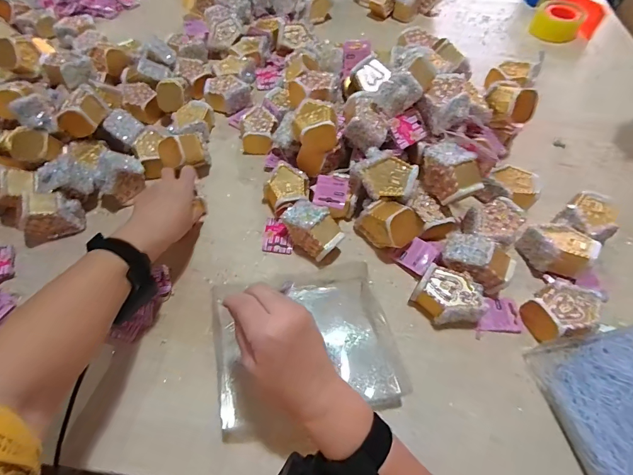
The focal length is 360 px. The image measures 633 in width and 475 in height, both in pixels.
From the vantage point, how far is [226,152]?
63.4 cm

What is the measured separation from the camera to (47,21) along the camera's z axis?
2.386 ft

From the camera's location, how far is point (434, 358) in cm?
47.5

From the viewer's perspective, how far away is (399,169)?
20.21 inches

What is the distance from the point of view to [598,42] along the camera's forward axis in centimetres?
85.1

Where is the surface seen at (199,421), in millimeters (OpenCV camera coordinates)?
(-137, 213, 404)

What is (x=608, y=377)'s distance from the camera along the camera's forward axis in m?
0.46

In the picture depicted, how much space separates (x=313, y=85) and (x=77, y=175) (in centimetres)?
38.6

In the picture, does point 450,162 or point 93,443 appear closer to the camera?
point 93,443

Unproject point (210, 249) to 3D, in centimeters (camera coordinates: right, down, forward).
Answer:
(-15.8, 1.7, 51.8)

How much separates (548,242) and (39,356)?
0.59 m

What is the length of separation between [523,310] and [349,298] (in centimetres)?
22.6

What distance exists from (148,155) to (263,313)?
40.3cm

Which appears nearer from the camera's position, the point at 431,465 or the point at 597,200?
the point at 431,465

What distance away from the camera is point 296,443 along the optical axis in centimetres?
39.3

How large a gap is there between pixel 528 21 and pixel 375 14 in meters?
0.35

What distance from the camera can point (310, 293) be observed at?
50.4 cm

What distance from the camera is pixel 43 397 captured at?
0.855ft

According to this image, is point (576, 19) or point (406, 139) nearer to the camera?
point (406, 139)

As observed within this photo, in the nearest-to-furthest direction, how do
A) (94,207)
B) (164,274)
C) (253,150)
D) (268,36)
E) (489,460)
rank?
(489,460) < (164,274) < (94,207) < (253,150) < (268,36)

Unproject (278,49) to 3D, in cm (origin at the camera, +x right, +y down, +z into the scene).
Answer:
(-8.5, -40.2, 76.7)

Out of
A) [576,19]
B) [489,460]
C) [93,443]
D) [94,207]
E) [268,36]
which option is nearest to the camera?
[93,443]

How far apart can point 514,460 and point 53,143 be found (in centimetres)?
73.4
